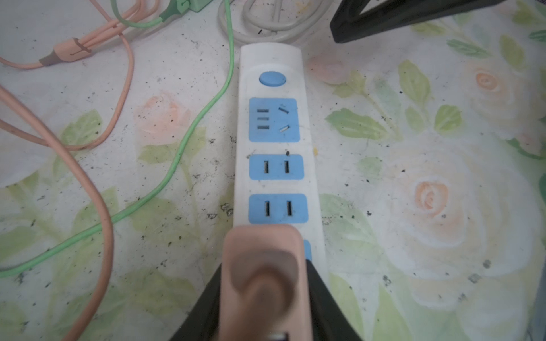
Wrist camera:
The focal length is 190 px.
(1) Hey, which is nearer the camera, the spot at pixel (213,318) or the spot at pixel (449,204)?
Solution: spot at pixel (213,318)
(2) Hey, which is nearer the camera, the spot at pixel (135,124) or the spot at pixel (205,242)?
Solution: spot at pixel (205,242)
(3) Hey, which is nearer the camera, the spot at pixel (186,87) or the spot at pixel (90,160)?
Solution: spot at pixel (90,160)
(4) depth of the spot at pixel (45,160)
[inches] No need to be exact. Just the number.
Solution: 6
